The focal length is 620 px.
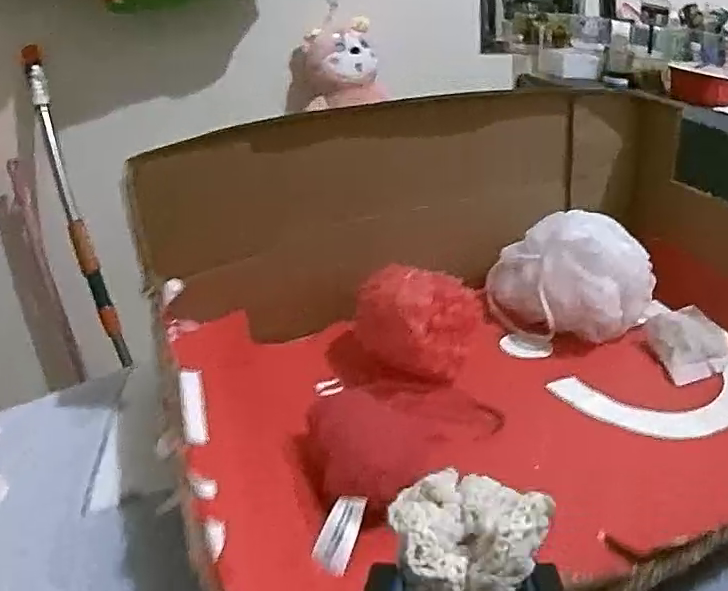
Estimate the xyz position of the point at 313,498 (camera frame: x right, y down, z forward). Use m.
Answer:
(-0.023, 0.084, 0.248)

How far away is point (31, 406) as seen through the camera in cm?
35.5

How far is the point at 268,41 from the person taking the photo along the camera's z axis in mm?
1125

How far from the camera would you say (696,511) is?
0.222m

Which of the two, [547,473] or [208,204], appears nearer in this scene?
[547,473]

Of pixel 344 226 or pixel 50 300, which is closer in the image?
pixel 344 226

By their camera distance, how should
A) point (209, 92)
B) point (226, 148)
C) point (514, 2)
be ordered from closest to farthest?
point (226, 148) → point (209, 92) → point (514, 2)

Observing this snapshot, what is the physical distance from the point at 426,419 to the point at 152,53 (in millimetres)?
1014

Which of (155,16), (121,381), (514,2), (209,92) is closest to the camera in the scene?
(121,381)

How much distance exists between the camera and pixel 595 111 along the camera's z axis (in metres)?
0.397

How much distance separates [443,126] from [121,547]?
11.51 inches

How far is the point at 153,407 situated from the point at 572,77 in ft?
4.073

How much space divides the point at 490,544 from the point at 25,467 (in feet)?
0.974

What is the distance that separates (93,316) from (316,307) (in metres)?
0.938

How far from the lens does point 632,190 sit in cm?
43.3

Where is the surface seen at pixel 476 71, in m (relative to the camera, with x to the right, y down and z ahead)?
(0.232, -0.513, 1.306)

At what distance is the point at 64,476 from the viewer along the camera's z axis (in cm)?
29.1

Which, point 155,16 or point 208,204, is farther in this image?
point 155,16

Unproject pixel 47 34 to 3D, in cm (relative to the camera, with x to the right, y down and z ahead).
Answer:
(-58.6, -50.3, 95.1)

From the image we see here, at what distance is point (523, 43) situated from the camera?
1.306 metres

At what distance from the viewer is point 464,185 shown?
39.0 cm

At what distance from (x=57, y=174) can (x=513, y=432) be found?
96.1 centimetres

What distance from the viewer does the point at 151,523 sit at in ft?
0.842
